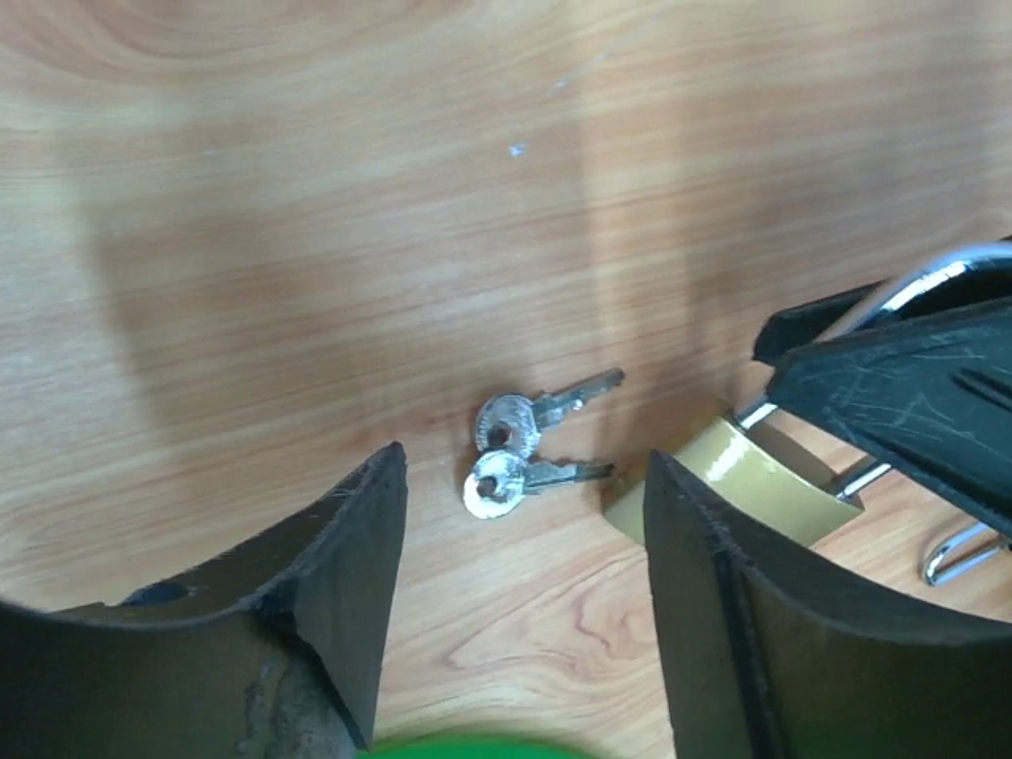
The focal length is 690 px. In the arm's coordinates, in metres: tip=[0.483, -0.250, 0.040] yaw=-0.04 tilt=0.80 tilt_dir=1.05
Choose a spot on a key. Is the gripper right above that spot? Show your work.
Key: at (513, 422)
Going straight down, the gripper lands at: (488, 440)
Gap right in the image ≈ 0.006 m
Gap up in the image ≈ 0.004 m
Image right, in the arm's axes = (cos(yaw), sin(yaw)) = (cos(-0.04), sin(-0.04)) = (0.999, -0.040)
Image up, in the arm's axes = (-sin(yaw), cos(yaw)) = (0.040, 0.999)
Move = gap right × image right + gap up × image up = 0.006 × (0.999, -0.040) + 0.004 × (0.040, 0.999) = (0.006, 0.004) m
New position = tip + move = (0.483, -0.250) + (0.006, 0.004) = (0.489, -0.246) m
Length of the move = √(0.006² + 0.004²) = 0.007 m
Lined up (within 0.02 m)? 0.007 < 0.02, so yes
